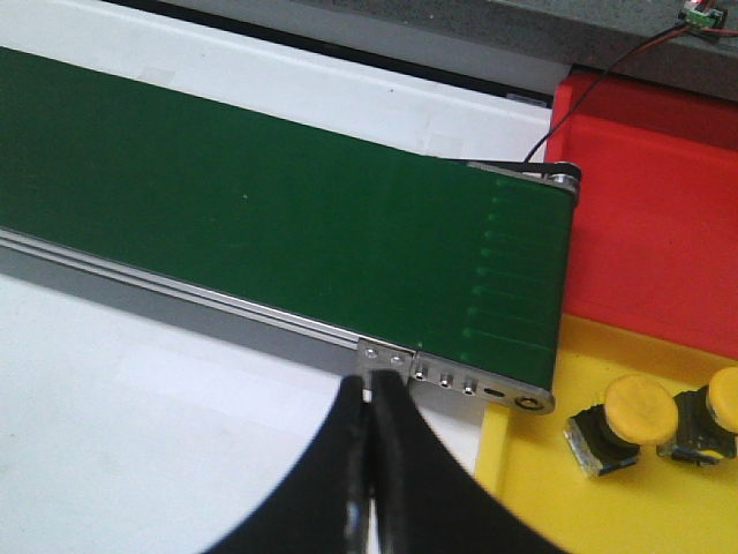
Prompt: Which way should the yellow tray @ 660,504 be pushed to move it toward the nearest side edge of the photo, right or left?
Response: right

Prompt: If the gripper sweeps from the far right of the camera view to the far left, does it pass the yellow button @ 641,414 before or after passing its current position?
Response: before

